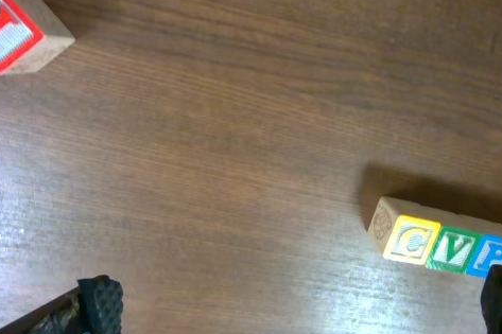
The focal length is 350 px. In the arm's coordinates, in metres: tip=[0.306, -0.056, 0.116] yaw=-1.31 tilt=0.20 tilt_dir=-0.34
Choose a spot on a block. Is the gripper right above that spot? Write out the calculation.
Block: pixel (6, 25)
Where the gripper would land: (267, 167)
Offset right in the image ≈ -0.116 m
Offset up in the image ≈ 0.077 m
Image right, in the arm's axes = (cos(yaw), sin(yaw)) = (cos(-1.31), sin(-1.31)) = (0.258, -0.966)
Image up, in the arm's axes = (-sin(yaw), cos(yaw)) = (0.966, 0.258)
Move = offset right × image right + offset up × image up = -0.116 × (0.258, -0.966) + 0.077 × (0.966, 0.258) = (0.044, 0.132) m
Goal = tip + move = (0.306, -0.056) + (0.044, 0.132) = (0.350, 0.076) m
Distance to move = √(0.044² + 0.132²) = 0.139 m
Lined up (within 0.02 m)? 0.139 ≥ 0.02, so no
